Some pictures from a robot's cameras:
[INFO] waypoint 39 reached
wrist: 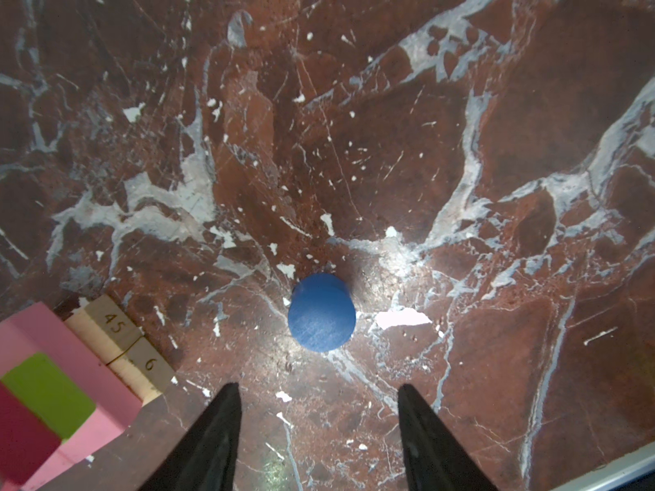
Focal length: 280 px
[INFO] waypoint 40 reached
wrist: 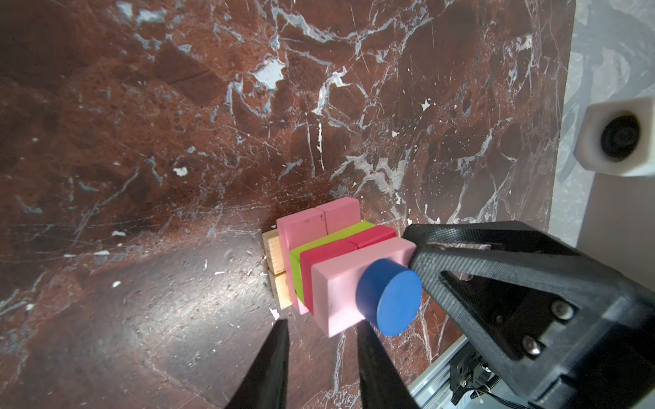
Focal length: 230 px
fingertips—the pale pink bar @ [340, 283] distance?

0.02 m

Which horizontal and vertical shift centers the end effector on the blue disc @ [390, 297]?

right 0.03 m, up 0.01 m

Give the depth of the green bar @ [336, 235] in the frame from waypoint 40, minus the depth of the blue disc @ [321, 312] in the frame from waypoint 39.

0.03 m

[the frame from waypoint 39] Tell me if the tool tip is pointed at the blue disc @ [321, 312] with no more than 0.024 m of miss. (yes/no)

yes

